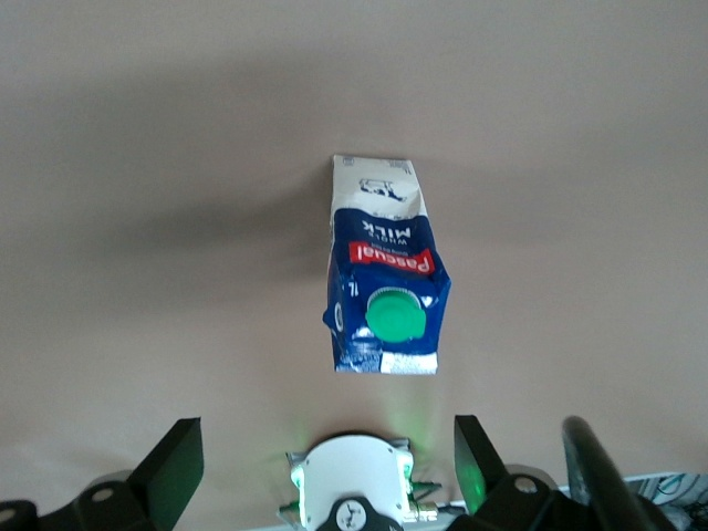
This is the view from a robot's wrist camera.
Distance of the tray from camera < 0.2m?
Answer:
The camera can't see the tray from here.
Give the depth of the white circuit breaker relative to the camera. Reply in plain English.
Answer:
I can't spot any white circuit breaker.
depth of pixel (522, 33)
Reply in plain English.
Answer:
Around 0.364m.
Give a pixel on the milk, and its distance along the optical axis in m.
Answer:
(386, 278), 0.260m
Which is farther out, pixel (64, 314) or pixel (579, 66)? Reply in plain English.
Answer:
The farther one is pixel (64, 314).
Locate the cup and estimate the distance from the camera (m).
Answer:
I can't spot any cup.
